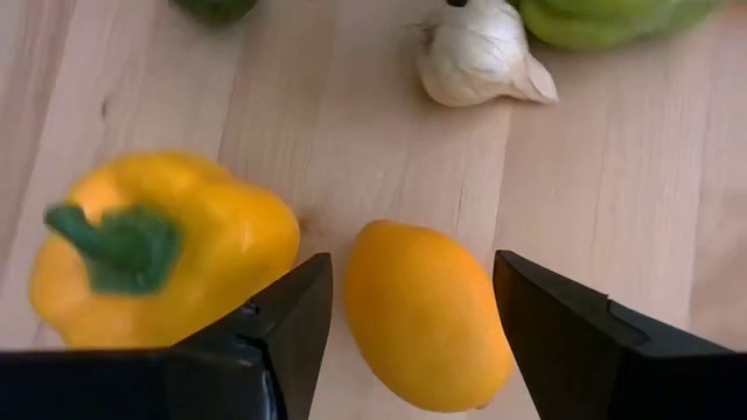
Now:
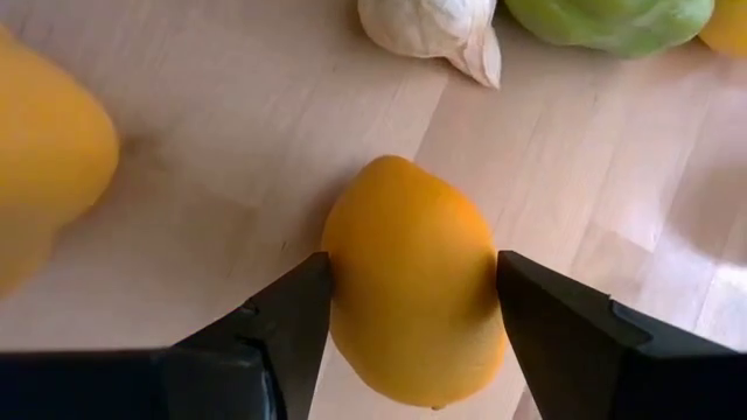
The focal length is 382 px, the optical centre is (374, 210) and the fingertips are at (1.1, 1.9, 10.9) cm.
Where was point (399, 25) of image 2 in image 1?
[454, 88]
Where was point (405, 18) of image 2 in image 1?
[457, 83]
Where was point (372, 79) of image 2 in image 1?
[449, 130]
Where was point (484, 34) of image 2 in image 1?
[527, 67]
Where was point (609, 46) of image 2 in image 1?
[648, 30]
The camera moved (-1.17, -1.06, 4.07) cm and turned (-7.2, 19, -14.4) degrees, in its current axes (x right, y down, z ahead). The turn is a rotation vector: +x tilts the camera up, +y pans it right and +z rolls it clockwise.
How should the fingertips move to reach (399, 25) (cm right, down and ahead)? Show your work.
Same point in image 1: (454, 88)
Lens distortion: small
With the camera's turn undone = (454, 88) rotated by (7.2, -19, 14.4) degrees = (362, 46)
Shift in x = 362 - 399 = -37 px
Pixels from centre = 362 - 374 = -12 px
Depth = (focal length × move right - pixels from centre × move ahead) / shift = (382 × (-1.17) - (-12) × 4.07) / (-37) = (-446.94 - (-48.84)) / (-37) = -398.1 / (-37) = 10.8 cm
Right of the camera = (x - centre x) × depth / focal length = (399 - 374) × 10.8 / 382 = 0.7 cm
Down from the camera = (y - centre y) × depth / focal length = (25 - 210) × 10.8 / 382 = -5.2 cm
From the fingertips = (right, down, depth) - fingertips = (0.7, -5.2, 10.8) - (1.1, 1.9, 10.9) = (-0.4, -7.1, -0.1) cm
Between the fingers? no
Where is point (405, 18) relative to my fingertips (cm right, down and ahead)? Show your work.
Same point in image 1: (457, 83)
Lens distortion: small
With the camera's turn undone = (457, 83) rotated by (7.2, -19, 14.4) degrees = (367, 42)
Shift in x = 367 - 405 = -38 px
Pixels from centre = 367 - 374 = -7 px
Depth = (focal length × move right - pixels from centre × move ahead) / shift = (382 × (-1.17) - (-7) × 4.07) / (-38) = (-446.94 - (-28.49)) / (-38) = -418.45 / (-38) = 11.0 cm
Right of the camera = (x - centre x) × depth / focal length = (405 - 374) × 11.0 / 382 = 0.9 cm
Down from the camera = (y - centre y) × depth / focal length = (18 - 210) × 11.0 / 382 = -5.5 cm
From the fingertips = (right, down, depth) - fingertips = (0.9, -5.5, 11.0) - (1.1, 1.9, 10.9) = (-0.2, -7.4, 0.1) cm
Between the fingers? no
